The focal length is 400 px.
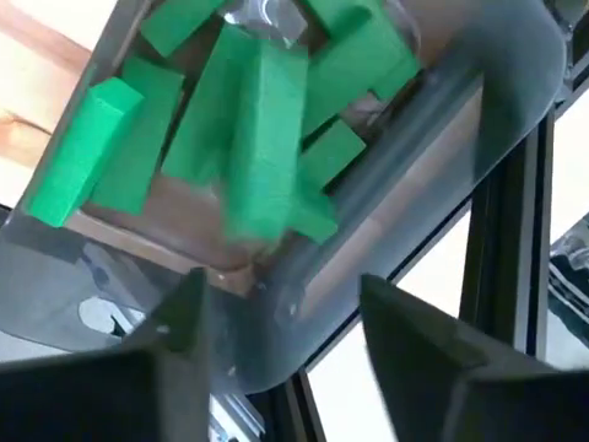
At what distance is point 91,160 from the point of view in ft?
0.500

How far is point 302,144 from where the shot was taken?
20.2 centimetres

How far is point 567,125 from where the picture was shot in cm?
23.9

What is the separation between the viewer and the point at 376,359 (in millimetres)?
95

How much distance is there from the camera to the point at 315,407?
201 mm

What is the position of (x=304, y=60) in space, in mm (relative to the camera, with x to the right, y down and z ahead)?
(4, -63, 158)

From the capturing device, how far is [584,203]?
29.2cm

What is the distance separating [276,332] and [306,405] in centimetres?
4.1

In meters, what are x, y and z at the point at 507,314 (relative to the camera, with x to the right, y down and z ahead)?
(0.068, 0.030, 0.129)

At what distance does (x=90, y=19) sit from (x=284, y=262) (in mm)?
158

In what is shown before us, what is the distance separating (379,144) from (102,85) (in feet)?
0.448

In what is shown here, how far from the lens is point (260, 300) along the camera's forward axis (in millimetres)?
240

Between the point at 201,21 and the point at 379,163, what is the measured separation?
4.45 inches

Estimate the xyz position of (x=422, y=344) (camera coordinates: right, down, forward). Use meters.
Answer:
(0.023, 0.022, 0.073)

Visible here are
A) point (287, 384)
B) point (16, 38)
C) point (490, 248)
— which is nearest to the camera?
point (490, 248)

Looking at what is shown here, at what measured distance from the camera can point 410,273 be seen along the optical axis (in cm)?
28.4

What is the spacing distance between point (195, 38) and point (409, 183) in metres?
0.124

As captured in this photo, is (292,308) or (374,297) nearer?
(374,297)

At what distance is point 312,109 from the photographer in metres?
0.185

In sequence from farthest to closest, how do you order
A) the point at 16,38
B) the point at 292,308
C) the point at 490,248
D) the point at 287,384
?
the point at 292,308 > the point at 287,384 > the point at 16,38 > the point at 490,248

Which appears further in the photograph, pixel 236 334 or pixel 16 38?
pixel 236 334

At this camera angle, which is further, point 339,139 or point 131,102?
point 339,139

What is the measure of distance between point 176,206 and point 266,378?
10.2cm
